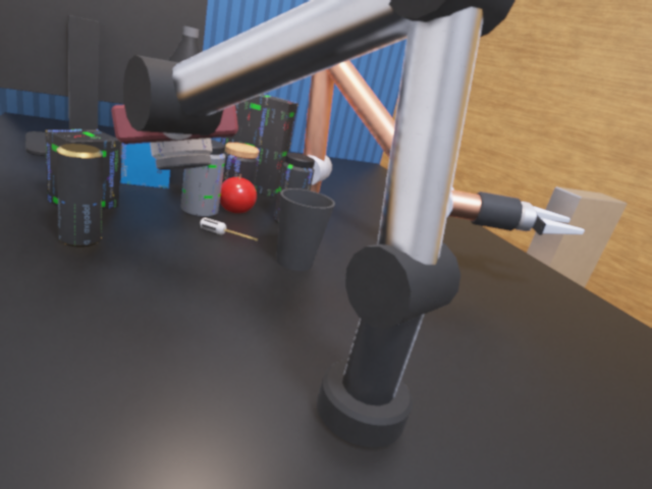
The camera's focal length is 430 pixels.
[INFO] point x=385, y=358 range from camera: 37.5 cm
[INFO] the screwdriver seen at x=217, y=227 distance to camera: 73.7 cm
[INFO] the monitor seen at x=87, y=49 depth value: 92.0 cm
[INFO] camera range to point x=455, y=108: 31.5 cm
